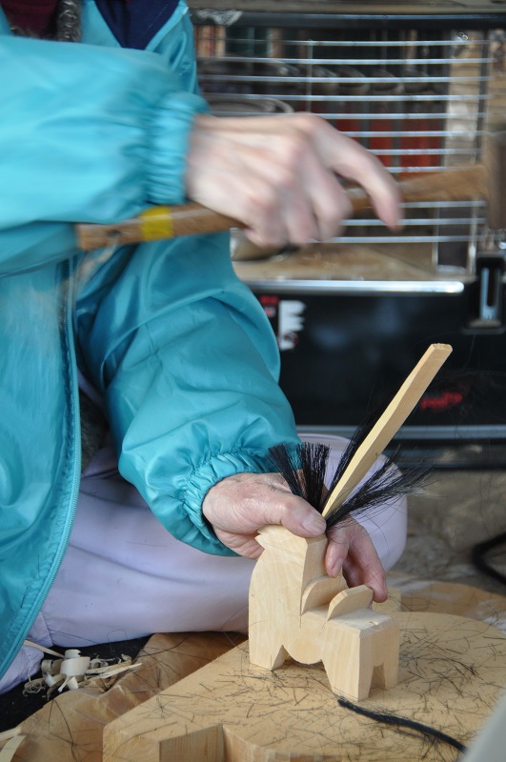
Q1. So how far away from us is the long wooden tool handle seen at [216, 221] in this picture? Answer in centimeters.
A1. 106.3 centimeters from the camera.

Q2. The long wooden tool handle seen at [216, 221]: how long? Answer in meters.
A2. That's around 0.290 meters.

